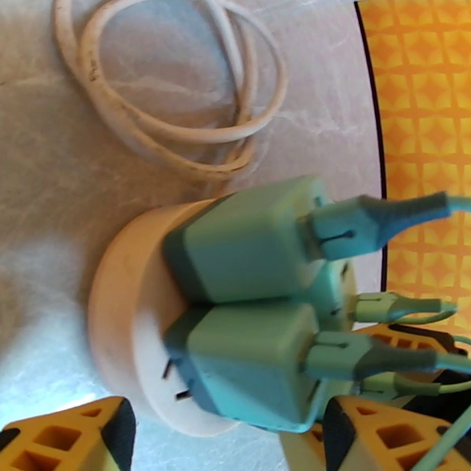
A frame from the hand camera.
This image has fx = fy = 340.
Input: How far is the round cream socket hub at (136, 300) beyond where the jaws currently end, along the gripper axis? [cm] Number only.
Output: 2
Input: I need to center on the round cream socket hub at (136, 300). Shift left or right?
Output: left
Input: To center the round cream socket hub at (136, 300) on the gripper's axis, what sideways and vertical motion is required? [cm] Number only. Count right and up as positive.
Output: -3, 2
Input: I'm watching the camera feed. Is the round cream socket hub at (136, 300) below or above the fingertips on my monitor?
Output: above
